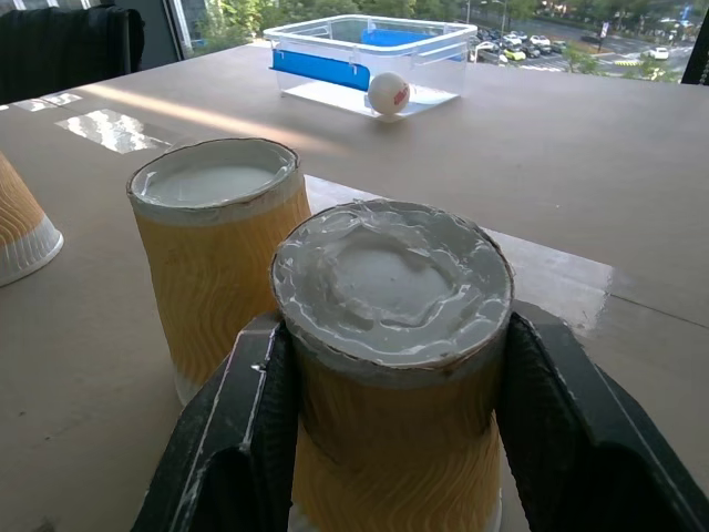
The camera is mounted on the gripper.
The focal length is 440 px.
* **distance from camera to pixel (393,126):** 40.4 centimetres
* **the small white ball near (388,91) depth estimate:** 39.1 centimetres
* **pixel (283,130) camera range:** 42.1 centimetres
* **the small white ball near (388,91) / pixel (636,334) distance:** 29.1 centimetres
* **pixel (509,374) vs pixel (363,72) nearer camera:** pixel (509,374)
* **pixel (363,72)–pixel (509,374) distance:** 36.6 centimetres
